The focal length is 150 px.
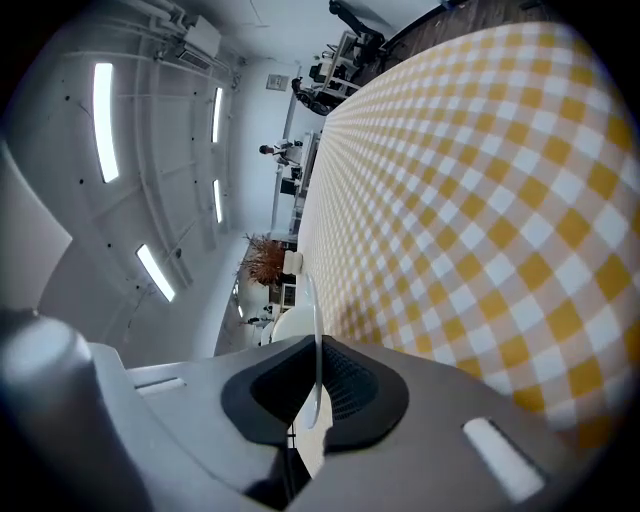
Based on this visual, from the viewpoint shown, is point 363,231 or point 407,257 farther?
point 363,231

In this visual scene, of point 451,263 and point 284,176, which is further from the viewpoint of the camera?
point 284,176

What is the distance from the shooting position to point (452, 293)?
61mm

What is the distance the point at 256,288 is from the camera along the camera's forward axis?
16.862 ft

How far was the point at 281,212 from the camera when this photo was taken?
516.0 centimetres

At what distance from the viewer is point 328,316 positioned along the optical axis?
0.818 ft

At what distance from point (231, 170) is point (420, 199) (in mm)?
5476

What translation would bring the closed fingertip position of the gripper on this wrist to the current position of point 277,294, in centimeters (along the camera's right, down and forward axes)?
(-142.2, 113.5, 471.5)

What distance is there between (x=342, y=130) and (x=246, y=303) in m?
5.490

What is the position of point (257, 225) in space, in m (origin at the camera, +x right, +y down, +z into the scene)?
(-2.390, -1.246, 5.406)

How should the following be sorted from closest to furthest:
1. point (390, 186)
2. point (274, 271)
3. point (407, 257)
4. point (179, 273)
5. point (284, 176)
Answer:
point (407, 257) → point (390, 186) → point (274, 271) → point (179, 273) → point (284, 176)

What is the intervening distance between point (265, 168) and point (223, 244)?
2.875m

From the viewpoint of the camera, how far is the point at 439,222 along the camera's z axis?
0.241ft

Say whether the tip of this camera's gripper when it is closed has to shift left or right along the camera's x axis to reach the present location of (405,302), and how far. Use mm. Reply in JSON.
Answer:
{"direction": "right", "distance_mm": 65}

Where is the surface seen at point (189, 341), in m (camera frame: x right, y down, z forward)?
(-2.793, 1.767, 2.378)

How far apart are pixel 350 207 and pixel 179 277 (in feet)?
14.712

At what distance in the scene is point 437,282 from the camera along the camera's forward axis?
7.3 centimetres

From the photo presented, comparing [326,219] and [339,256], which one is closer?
[339,256]

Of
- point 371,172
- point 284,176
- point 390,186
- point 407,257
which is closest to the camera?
point 407,257

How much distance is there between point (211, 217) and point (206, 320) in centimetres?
301.6

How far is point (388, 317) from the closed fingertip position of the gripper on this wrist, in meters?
0.060

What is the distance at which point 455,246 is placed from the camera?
0.064 m

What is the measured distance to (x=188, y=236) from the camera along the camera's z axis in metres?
3.121

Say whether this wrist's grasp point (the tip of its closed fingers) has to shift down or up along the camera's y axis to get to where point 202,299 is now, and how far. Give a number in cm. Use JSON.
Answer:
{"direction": "down", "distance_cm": 97.2}

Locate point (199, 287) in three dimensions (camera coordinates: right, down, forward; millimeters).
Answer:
(-3215, 769, 3357)

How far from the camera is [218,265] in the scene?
13.228 ft
